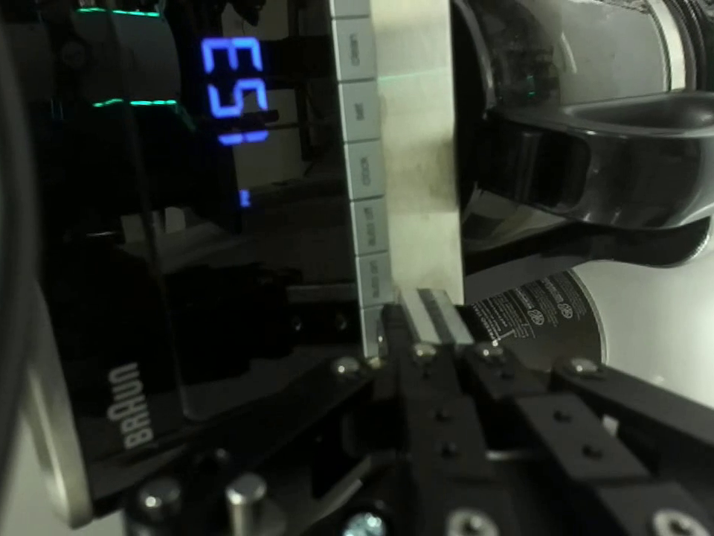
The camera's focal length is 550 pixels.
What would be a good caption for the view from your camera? A robot gripper reaches toward the buttons of a coffee maker in a sideways view.
Farther one, the black handle at column 659, row 164 or the BRAUN lettering at column 130, row 406? the black handle
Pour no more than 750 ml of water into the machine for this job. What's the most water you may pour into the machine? 750 ml
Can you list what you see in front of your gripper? I see a coffee maker with a glossy front, a lit digital display, a row of buttons, a carafe with a handle, and a dark label with pale print.
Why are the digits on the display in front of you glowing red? They aren't red; they're blue.
What's the straight distance from the black handle at column 659, row 164 over to the BRAUN lettering at column 130, row 406? Roughly is fine. about 163 mm
Depth to the spot at pixel column 248, row 183, please. Roughly is fine. about 141 mm
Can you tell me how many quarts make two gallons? Eight quarts
300 mm — is the spot at pixel column 227, row 196 closer than that to the camera? Yes or no? yes
